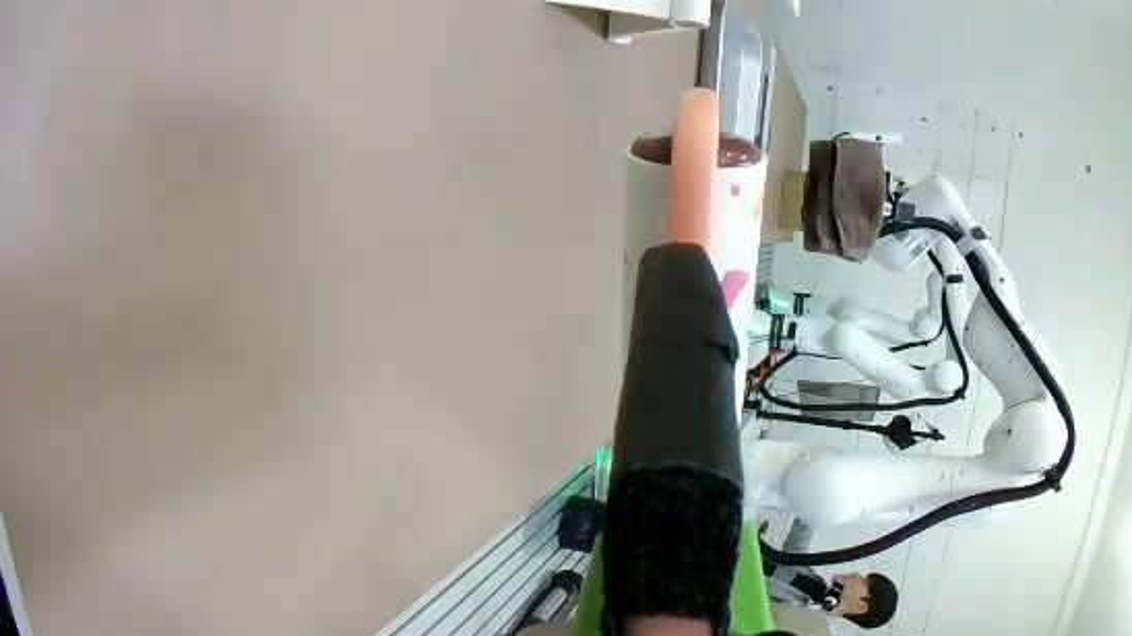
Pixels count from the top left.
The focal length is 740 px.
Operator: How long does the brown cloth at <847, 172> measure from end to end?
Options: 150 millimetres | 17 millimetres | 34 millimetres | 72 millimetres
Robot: 150 millimetres
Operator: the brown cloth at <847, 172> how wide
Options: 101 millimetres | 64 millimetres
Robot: 101 millimetres
